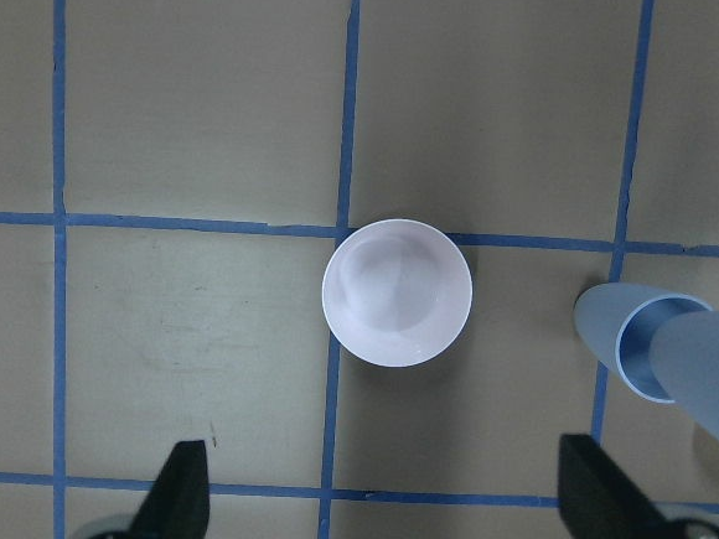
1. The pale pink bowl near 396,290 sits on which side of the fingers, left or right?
Right!
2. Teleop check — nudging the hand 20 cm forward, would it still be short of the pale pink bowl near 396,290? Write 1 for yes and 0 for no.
1
